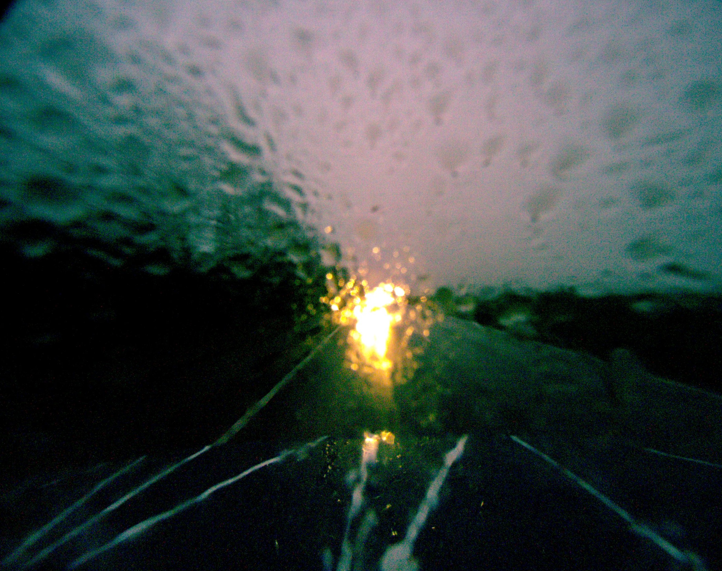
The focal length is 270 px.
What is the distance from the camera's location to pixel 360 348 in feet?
28.0

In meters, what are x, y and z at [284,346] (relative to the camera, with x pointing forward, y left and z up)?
(10.31, 2.84, -2.29)

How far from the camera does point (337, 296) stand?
5640cm

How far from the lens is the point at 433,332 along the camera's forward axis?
1122 cm

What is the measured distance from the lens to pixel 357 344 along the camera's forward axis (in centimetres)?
918

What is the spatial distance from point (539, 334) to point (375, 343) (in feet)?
23.0

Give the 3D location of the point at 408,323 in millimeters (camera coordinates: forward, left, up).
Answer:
(14599, -2549, -2073)

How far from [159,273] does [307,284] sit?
1774cm

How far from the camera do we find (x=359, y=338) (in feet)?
33.9

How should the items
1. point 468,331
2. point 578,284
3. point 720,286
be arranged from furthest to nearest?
point 468,331
point 578,284
point 720,286

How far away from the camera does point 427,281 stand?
8.00 feet

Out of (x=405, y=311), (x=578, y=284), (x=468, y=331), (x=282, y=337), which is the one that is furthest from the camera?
(x=405, y=311)

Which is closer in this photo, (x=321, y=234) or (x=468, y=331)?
(x=468, y=331)

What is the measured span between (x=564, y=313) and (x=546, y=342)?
28.0 meters

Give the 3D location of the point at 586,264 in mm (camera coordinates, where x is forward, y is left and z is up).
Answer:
(2295, -1947, 179)

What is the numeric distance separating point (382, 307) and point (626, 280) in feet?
91.2

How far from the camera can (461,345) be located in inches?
336

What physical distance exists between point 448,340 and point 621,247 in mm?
7921

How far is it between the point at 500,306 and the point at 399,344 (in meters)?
42.2

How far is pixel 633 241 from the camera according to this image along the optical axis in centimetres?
181

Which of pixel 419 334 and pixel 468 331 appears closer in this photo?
pixel 419 334

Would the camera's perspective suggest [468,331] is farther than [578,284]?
Yes

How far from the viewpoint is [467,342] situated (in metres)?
8.97
